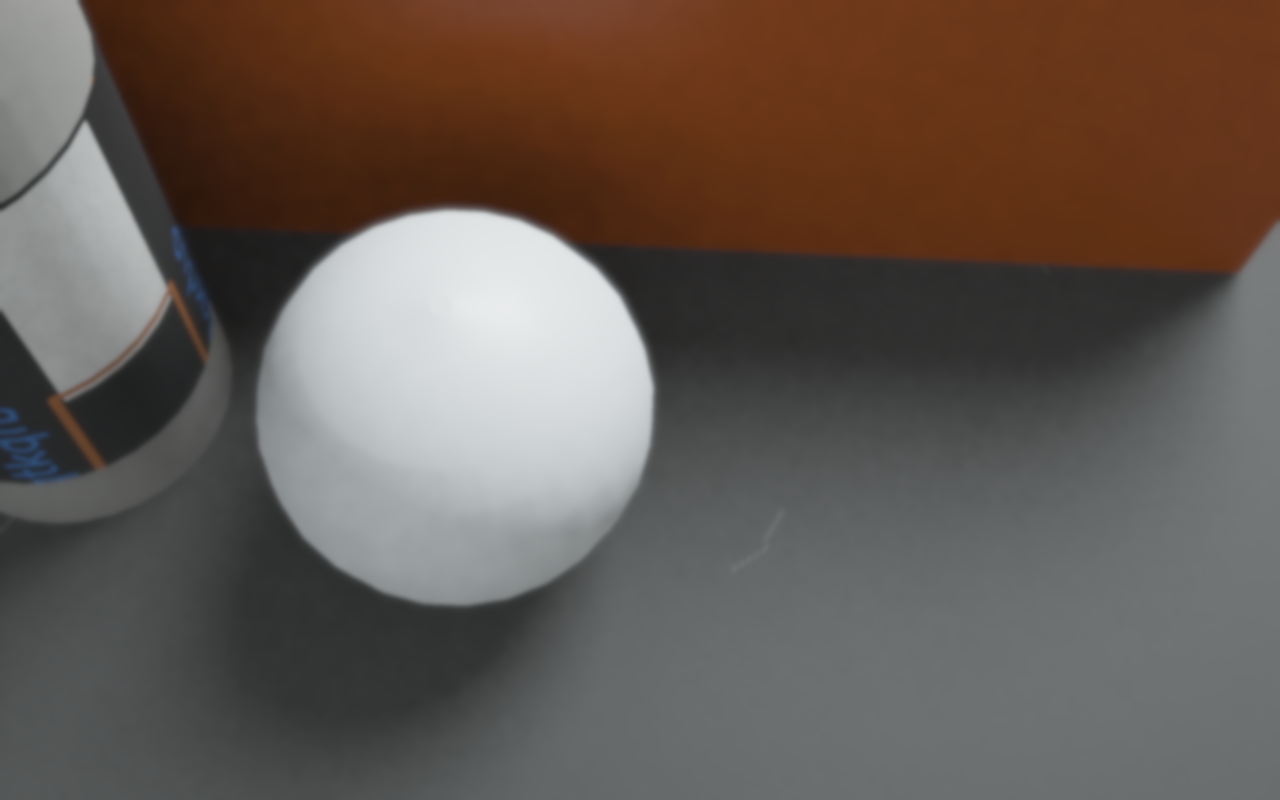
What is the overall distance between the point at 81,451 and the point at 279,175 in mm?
59

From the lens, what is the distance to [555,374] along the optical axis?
18.2cm

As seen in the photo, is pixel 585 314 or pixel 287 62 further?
pixel 287 62

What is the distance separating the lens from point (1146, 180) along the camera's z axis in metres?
0.233

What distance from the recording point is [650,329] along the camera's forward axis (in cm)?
24.6

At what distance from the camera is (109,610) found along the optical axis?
219mm

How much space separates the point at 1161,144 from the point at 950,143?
3.3cm

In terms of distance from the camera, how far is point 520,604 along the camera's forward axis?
0.221 m

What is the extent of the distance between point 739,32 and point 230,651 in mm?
121

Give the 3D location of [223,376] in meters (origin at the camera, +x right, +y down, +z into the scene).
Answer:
(-0.069, -0.004, 0.232)

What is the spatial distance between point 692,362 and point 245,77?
0.086 m

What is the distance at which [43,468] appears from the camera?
0.682 feet

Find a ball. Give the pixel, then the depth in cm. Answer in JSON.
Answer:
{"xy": [454, 408], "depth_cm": 17.7}

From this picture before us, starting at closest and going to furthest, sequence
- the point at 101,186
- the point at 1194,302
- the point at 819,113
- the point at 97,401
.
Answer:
the point at 101,186 → the point at 97,401 → the point at 819,113 → the point at 1194,302

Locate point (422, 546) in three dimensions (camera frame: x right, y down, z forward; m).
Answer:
(-0.028, 0.019, 0.183)

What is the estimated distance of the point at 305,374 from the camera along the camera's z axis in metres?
0.183

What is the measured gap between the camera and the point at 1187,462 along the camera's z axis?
0.237 m

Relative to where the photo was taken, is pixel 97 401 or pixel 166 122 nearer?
pixel 97 401
